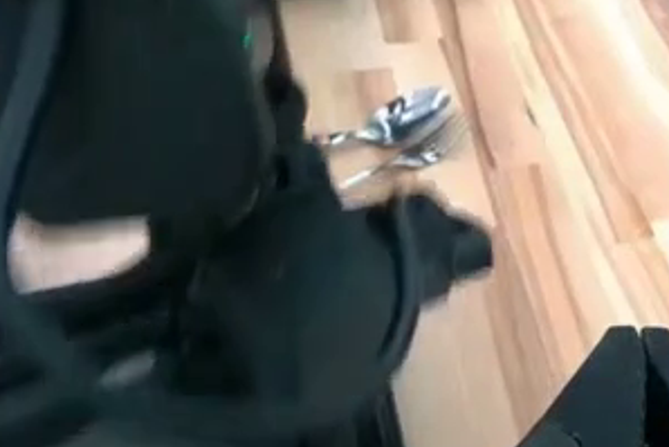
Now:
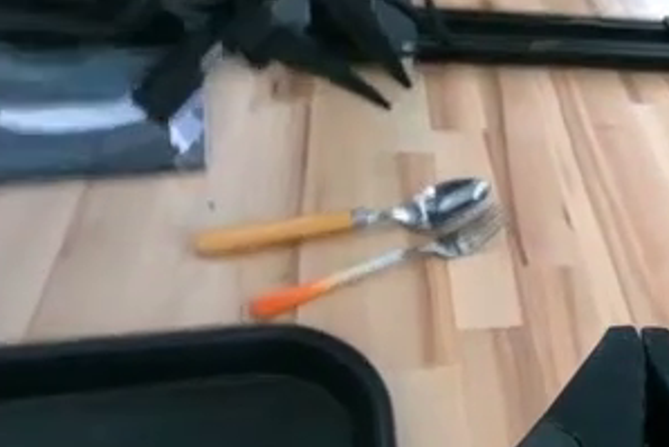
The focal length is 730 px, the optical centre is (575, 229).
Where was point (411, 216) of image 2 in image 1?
[375, 133]
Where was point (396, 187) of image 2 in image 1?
[356, 106]
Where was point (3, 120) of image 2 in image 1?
out of view
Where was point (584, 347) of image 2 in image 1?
[559, 239]
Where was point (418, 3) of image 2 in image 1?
out of view
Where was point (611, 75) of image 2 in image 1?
out of view
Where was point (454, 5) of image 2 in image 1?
out of view
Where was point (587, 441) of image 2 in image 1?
on the gripper
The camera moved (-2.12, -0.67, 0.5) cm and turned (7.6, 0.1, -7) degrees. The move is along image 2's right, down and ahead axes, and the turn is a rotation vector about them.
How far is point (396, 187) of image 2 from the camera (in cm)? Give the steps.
Match in image 1: (356, 106)
Lens distortion: small
With the camera's turn undone = (356, 106) rotated by (-7.6, -0.1, 7) degrees = (369, 178)
Parallax in x = 369 - 396 = -27 px
Pixels from centre = 369 - 575 = -206 px
Depth = (focal length * move right - pixels from centre * move ahead) / parallax = (730 * (-2.12) - (-206) * 0.5) / (-27) = (-1547.6 - (-103)) / (-27) = -1444.6 / (-27) = 53.5 cm
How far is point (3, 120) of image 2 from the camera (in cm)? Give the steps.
Match in image 1: out of view, so can't triangulate
Depth: about 49.5 cm
